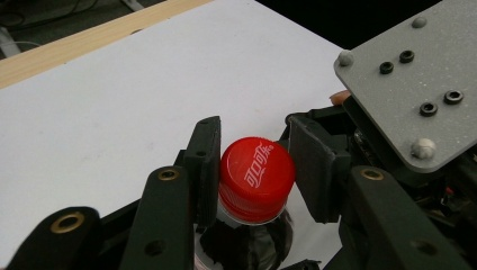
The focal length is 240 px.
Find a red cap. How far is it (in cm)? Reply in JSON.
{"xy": [255, 176], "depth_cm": 8.7}
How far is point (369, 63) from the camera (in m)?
0.096
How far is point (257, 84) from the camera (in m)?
0.386
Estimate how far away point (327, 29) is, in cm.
58.5
